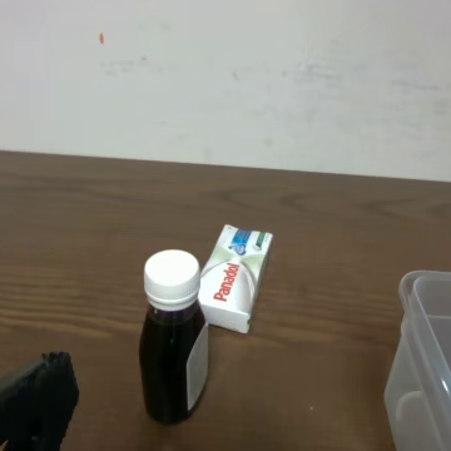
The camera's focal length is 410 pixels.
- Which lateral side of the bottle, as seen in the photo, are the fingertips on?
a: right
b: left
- a
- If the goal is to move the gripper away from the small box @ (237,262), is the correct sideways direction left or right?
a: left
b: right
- b
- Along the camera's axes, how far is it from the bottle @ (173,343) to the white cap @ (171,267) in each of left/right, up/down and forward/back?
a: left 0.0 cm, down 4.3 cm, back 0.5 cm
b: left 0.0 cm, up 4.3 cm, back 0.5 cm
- b
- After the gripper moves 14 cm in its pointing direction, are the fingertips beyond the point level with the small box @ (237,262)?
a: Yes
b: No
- b
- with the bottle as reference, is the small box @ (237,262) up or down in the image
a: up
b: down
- a
